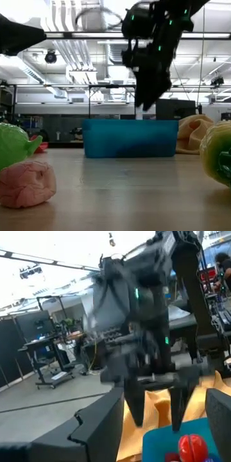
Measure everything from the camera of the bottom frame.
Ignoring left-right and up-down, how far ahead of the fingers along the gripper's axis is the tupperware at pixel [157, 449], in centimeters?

21.8cm

